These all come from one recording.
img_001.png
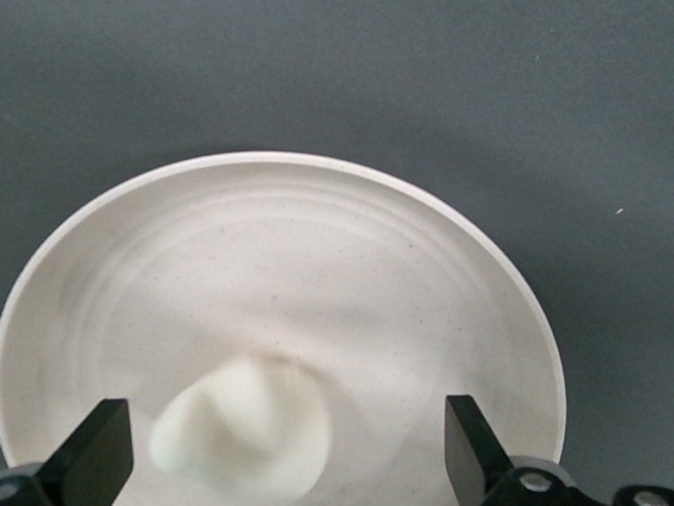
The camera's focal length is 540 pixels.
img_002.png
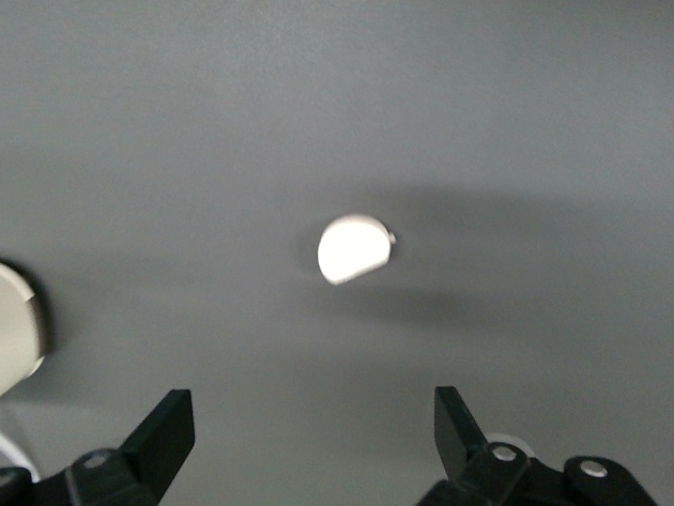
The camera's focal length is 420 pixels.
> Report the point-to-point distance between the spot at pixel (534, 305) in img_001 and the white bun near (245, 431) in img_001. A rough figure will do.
12 cm
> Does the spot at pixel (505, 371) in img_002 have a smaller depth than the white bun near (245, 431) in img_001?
no
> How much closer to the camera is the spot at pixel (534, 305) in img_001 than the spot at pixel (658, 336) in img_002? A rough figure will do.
21 cm
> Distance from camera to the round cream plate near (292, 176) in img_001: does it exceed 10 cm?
yes
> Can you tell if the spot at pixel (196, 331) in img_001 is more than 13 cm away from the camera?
yes
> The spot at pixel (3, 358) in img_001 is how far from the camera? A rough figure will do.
18 cm
